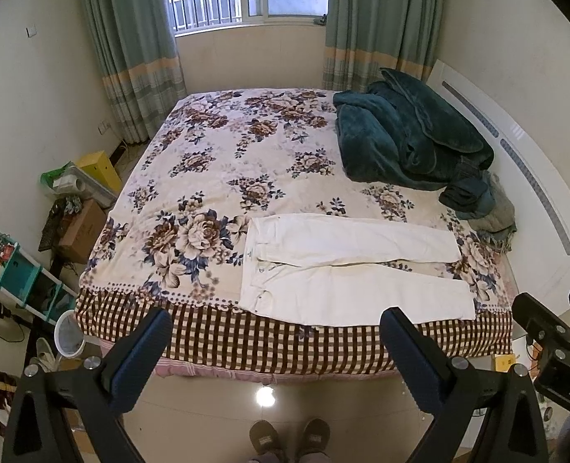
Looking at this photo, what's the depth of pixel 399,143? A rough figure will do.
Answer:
94 centimetres
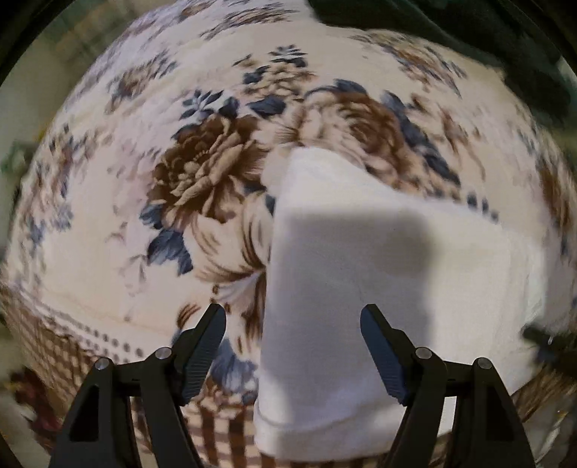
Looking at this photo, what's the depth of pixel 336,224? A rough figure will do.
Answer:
19 centimetres
